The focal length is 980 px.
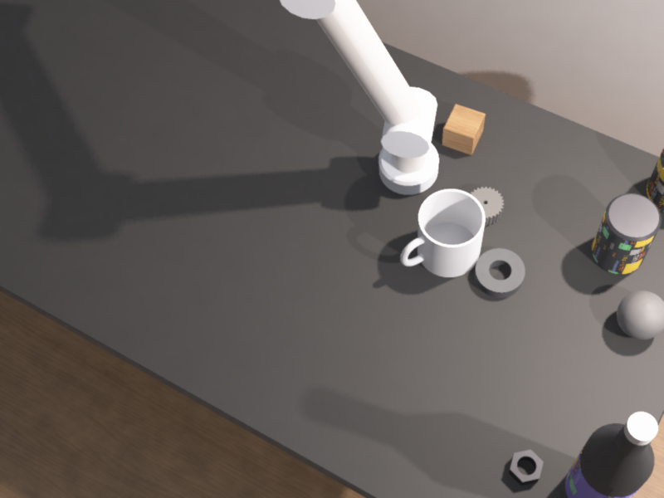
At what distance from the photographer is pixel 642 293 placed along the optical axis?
131.4 centimetres

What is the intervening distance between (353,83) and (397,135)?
0.26 metres

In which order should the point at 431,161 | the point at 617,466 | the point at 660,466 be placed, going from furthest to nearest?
1. the point at 660,466
2. the point at 431,161
3. the point at 617,466

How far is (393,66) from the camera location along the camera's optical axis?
50.13 inches

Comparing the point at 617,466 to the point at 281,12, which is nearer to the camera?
the point at 617,466

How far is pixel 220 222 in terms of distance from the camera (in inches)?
57.92

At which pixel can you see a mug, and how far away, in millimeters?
(447, 227), 1439 millimeters

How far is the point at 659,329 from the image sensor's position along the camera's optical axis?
1.30 m

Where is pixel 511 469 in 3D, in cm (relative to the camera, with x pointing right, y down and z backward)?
(23.1, 28.4, -125.6)

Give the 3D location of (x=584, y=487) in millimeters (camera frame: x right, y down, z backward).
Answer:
(293, 277, -1132)

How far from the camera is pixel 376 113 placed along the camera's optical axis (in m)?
1.54

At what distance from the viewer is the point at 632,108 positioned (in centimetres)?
177.6

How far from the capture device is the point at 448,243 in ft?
4.68

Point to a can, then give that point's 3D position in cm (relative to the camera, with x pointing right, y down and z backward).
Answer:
(626, 233), at (39.2, -2.0, -130.0)

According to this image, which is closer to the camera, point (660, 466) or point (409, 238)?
point (409, 238)

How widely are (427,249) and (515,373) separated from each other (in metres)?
0.21

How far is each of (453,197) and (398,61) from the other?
12.57 inches

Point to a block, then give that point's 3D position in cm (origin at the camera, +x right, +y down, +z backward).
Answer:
(463, 129), at (19.7, -18.0, -146.3)

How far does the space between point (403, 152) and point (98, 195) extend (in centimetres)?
48.2

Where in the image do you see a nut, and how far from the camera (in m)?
(531, 459), 1.267 m

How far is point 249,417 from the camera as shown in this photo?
133.0cm
